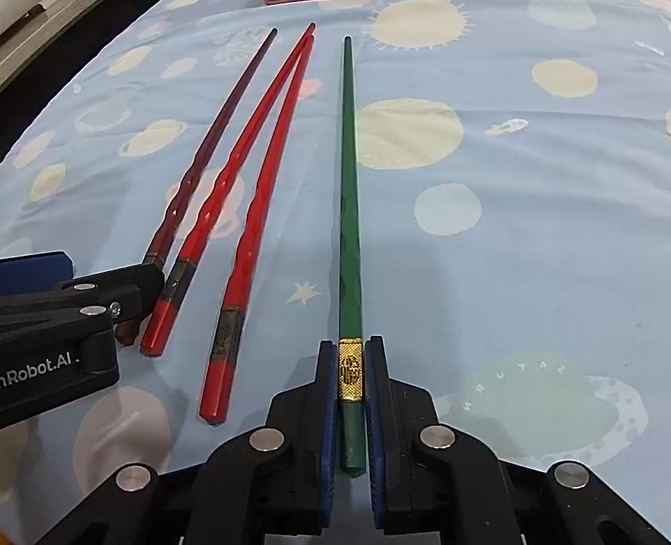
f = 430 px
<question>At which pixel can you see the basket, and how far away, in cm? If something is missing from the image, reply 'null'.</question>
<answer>null</answer>
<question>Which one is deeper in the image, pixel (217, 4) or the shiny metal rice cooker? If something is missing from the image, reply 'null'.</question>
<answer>null</answer>
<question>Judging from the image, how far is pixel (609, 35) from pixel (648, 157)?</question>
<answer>About 11.2 cm</answer>
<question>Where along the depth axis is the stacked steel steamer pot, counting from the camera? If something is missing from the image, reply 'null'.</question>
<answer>null</answer>
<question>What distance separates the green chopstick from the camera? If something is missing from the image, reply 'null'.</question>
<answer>About 16.5 cm</answer>
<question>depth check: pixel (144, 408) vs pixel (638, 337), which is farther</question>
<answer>Pixel (144, 408)</answer>
